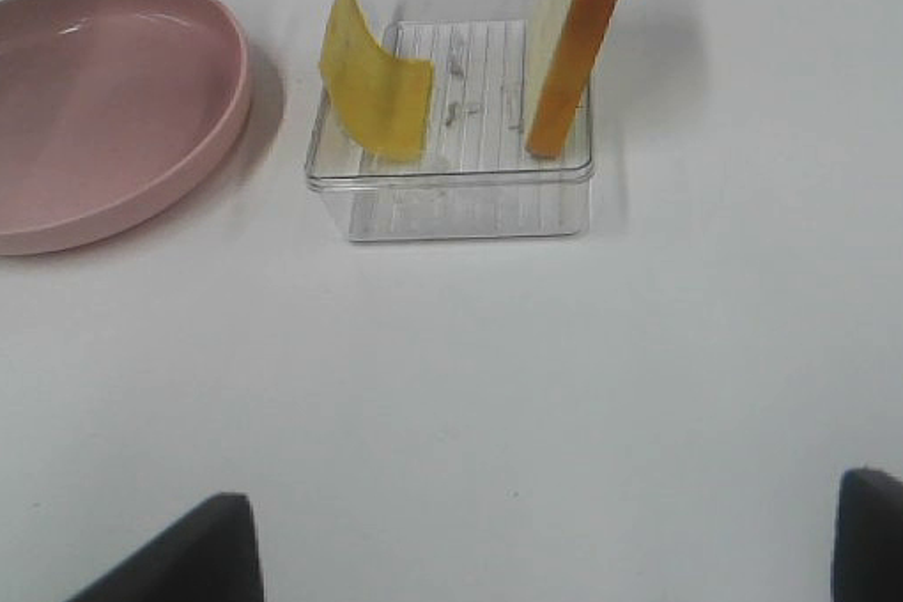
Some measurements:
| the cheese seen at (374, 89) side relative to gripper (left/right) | left |
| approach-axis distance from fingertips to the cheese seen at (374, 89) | 39.3 cm |
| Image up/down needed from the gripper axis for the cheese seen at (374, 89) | up |
